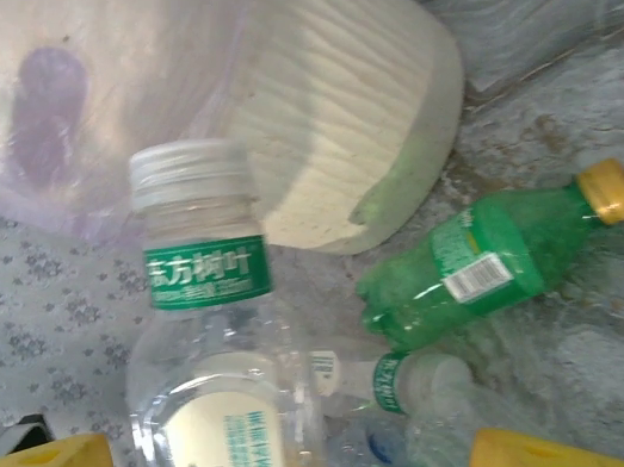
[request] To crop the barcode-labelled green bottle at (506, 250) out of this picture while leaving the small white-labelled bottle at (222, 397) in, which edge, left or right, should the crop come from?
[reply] Right
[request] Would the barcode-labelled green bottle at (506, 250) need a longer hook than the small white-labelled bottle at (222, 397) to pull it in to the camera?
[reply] Yes
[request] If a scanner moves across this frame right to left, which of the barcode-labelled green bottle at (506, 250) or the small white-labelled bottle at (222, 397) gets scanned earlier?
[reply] The barcode-labelled green bottle
